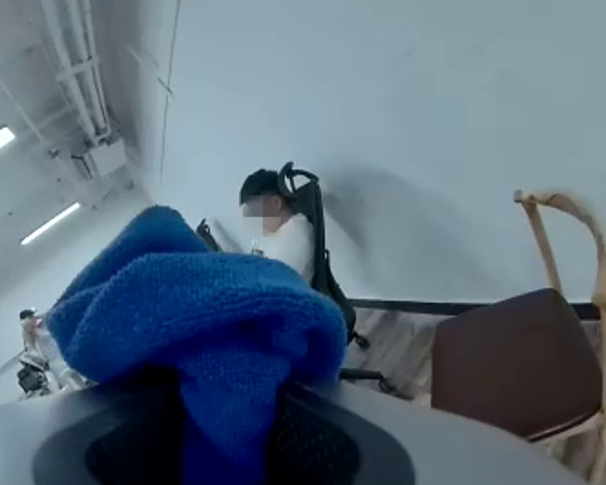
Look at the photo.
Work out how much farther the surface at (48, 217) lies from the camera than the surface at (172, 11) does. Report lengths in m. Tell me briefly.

That's about 2.05 metres.

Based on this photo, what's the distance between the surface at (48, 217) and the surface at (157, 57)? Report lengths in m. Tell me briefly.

~3.66 metres

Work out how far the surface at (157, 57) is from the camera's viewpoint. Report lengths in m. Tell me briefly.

It's 1.61 metres away.

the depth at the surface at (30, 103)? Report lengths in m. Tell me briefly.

The depth is 1.84 metres.

